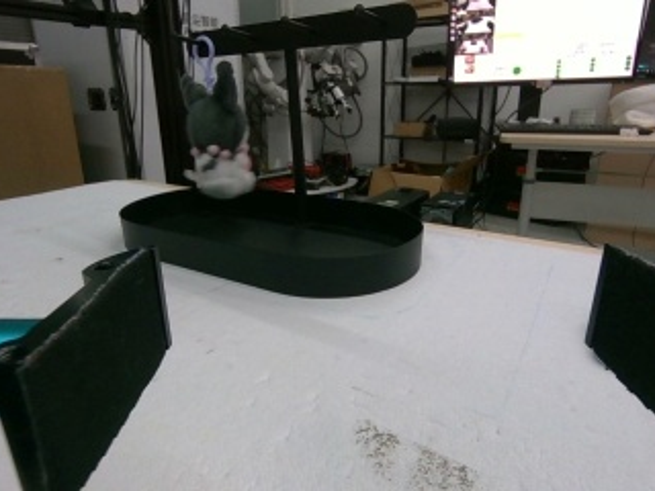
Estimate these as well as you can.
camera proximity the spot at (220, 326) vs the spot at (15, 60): the spot at (220, 326)
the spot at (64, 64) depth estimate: 2.2 metres
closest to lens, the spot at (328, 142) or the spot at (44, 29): the spot at (44, 29)
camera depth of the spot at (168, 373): 0.2 metres
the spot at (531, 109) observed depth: 1.7 metres
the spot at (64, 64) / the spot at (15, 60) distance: 0.3 metres
